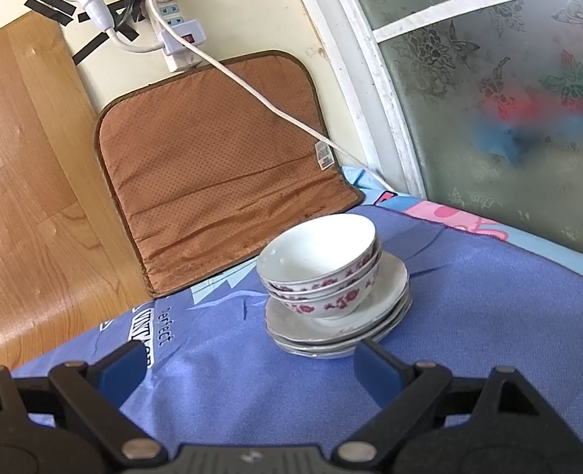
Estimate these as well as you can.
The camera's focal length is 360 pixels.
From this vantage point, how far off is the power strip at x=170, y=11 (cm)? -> 47.5
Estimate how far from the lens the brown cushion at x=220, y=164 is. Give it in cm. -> 56.2
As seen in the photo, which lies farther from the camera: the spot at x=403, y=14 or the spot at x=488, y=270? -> spot at x=403, y=14
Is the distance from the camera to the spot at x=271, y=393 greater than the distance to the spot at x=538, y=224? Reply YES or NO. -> NO
